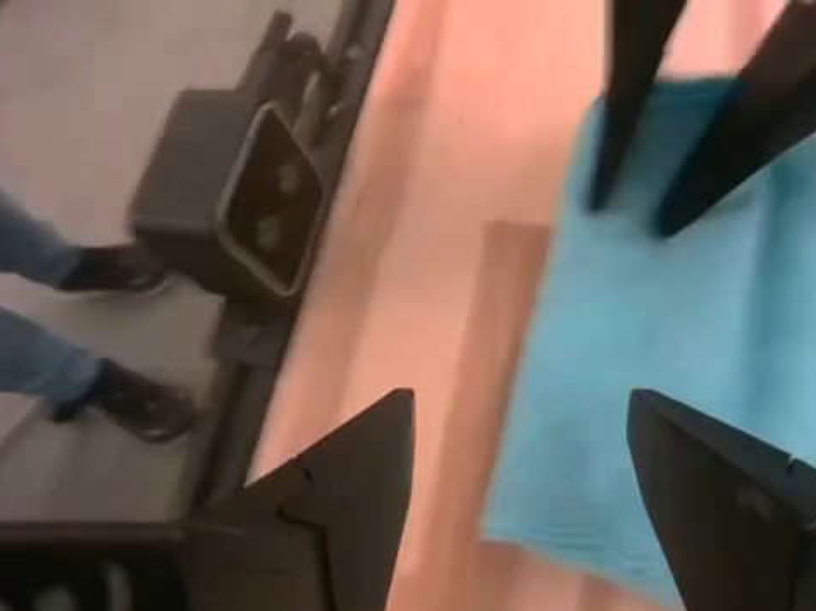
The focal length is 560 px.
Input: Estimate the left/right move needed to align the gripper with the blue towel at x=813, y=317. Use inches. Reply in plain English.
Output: The left/right gap between the gripper fingers and the blue towel at x=813, y=317 measures 3.5 inches right.
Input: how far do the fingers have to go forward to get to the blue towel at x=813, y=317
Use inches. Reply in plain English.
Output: In the gripper's forward direction, the gap from the tips to the blue towel at x=813, y=317 measures 2.1 inches.
